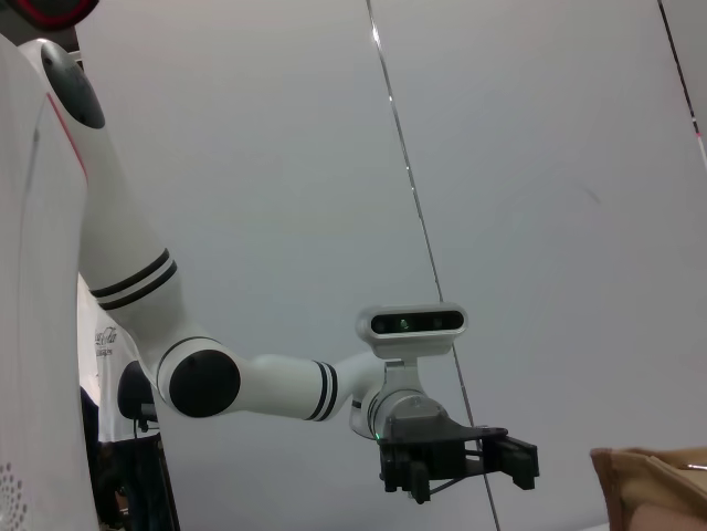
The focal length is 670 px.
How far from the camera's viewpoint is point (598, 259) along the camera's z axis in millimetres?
926

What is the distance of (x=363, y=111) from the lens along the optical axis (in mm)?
938

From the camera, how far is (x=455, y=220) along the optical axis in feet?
3.048

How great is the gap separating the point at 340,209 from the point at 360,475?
0.358m

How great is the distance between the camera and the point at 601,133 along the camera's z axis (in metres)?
0.946

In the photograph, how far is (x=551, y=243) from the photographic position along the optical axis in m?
0.928

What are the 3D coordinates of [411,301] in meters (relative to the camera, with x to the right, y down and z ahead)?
(0.069, 0.047, 0.914)

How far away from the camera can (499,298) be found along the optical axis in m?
0.917

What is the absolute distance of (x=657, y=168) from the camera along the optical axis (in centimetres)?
94.1

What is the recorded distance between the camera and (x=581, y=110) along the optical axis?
0.950 metres

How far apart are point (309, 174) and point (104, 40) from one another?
0.339 metres

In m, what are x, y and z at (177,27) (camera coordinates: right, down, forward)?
(-0.256, -0.334, 0.940)

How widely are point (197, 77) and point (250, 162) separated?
0.455 ft

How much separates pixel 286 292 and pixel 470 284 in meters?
0.252

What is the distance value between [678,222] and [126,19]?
2.675ft

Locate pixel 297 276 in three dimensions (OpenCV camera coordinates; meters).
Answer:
(-0.087, 0.012, 0.914)

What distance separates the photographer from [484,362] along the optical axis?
906 millimetres

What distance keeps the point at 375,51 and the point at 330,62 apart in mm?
64
